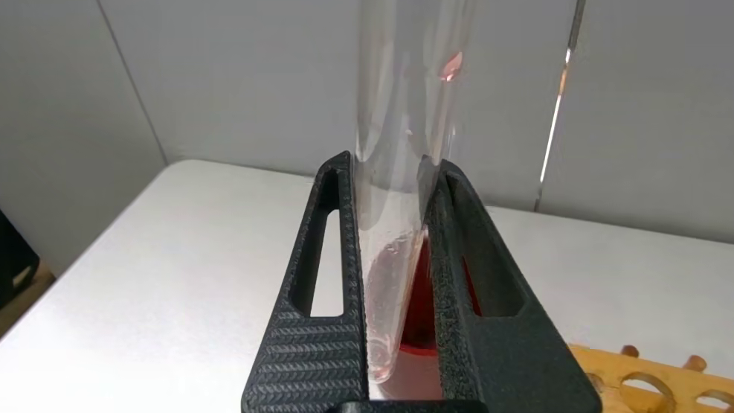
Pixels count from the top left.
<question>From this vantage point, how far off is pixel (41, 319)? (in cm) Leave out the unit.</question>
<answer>40.0</answer>
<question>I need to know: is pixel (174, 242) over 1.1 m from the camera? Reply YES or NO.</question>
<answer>NO.</answer>
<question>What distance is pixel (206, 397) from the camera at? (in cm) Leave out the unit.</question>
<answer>34.3</answer>
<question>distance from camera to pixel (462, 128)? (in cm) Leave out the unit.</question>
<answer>41.2</answer>
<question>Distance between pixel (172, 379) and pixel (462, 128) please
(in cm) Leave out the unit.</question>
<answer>30.3</answer>
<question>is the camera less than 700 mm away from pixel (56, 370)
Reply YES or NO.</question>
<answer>YES.</answer>
